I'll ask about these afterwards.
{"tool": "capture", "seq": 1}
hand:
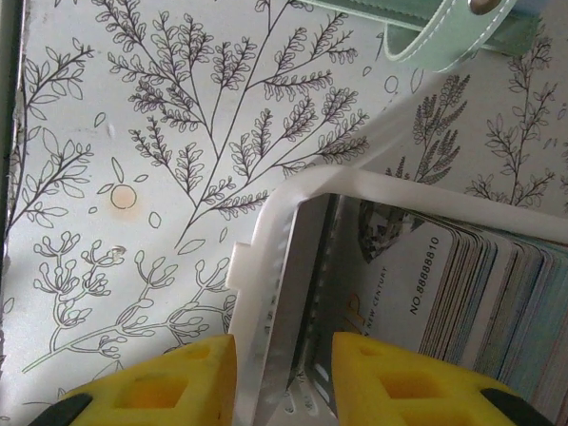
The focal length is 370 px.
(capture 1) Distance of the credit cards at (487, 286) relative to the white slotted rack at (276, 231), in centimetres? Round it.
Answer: 6 cm
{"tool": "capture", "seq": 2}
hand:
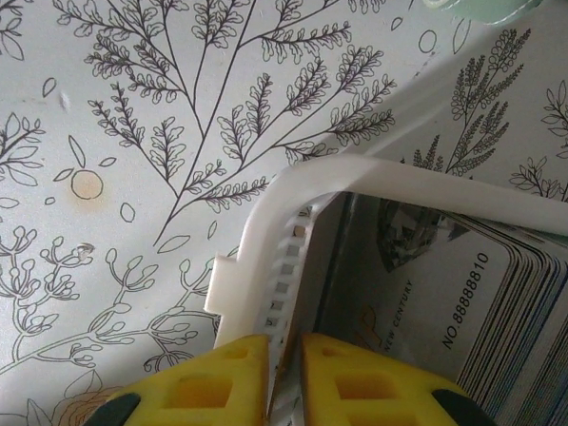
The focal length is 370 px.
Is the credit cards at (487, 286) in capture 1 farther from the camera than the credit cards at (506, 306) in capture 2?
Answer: Yes
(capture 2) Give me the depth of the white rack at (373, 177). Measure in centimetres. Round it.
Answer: 8 cm
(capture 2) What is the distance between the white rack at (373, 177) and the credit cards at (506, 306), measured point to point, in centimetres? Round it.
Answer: 4 cm
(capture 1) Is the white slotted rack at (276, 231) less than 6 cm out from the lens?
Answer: No
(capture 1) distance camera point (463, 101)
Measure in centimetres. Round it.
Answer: 15 cm
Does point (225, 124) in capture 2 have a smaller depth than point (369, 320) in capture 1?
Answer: Yes
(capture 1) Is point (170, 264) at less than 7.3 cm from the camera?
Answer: No
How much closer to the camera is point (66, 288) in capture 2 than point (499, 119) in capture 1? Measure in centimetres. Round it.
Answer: 4 cm
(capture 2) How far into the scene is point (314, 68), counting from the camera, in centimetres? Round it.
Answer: 11 cm
